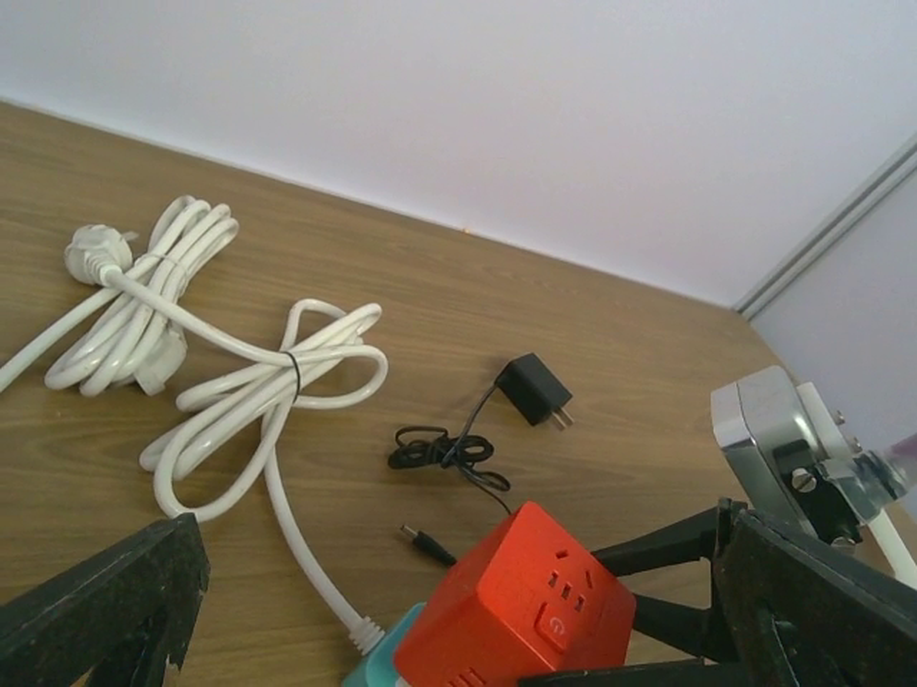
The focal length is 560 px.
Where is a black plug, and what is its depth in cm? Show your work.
Position in the image: (533, 390)
Endpoints: (509, 362), (567, 427)
Size in the image = √((567 - 509)² + (427 - 362)²) = 87 px
Real size ≈ 7.1 cm
Distance = focal length · real size / size in the image = 560 · 7.1 / 87 = 45.7 cm
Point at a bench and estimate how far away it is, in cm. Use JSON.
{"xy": [645, 344], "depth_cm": 62.8}
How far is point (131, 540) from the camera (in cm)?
8.1
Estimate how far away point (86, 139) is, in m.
0.413
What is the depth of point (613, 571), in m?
0.231
